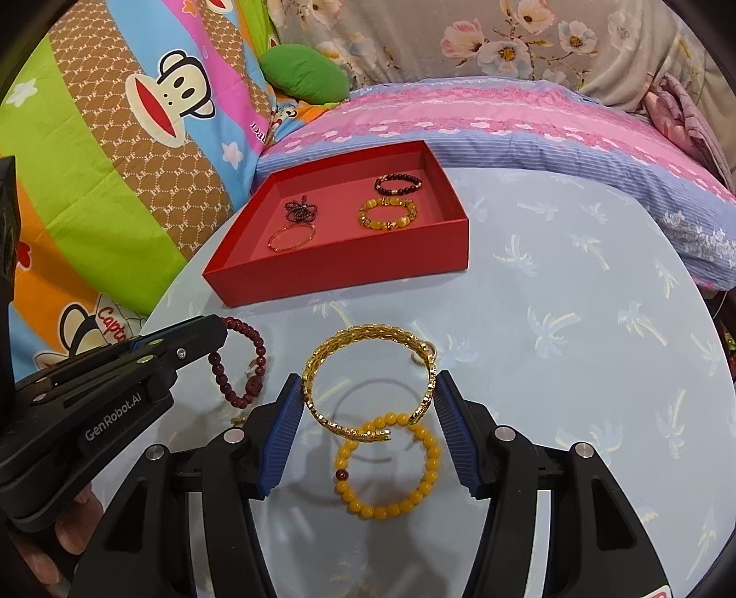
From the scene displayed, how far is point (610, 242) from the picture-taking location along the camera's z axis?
0.21 meters

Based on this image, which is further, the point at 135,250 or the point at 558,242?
the point at 135,250

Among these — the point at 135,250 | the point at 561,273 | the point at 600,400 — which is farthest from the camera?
the point at 135,250

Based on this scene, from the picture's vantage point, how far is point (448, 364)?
0.595 feet

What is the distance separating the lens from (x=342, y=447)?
15.8 centimetres

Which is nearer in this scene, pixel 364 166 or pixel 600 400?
pixel 600 400

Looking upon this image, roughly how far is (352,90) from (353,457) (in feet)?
4.03

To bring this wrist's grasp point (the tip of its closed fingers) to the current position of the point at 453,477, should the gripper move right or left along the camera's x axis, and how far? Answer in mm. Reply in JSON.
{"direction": "right", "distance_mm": 46}

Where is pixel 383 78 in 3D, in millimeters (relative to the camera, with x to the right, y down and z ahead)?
(58, -953, 892)

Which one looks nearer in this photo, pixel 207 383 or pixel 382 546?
pixel 382 546

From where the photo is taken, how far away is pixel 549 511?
0.10 metres

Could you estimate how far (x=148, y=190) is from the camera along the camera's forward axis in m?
0.30

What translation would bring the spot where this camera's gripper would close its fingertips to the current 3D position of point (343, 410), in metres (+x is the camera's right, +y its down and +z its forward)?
(-0.018, 0.029, 0.048)

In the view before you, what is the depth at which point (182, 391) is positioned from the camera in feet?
0.70

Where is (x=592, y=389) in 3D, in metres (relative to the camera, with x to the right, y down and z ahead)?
(0.146, 0.052, 0.139)

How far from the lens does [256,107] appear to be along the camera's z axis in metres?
0.52

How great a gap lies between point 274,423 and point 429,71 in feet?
4.12

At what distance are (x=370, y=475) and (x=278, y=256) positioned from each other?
174 millimetres

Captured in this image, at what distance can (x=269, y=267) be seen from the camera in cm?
22.8

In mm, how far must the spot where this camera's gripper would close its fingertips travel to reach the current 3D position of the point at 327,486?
76

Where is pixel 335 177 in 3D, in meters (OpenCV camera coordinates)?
(-0.052, -0.199, 0.396)

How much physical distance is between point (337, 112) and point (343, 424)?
2.766 ft

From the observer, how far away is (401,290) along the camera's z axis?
233 millimetres

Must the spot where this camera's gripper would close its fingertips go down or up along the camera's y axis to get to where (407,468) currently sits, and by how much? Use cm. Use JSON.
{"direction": "down", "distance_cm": 5.4}

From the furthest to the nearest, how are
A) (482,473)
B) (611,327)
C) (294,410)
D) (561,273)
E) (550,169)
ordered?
(550,169) > (561,273) > (611,327) > (294,410) > (482,473)

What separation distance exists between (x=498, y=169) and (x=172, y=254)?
0.50 m

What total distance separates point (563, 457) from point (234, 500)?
9.3cm
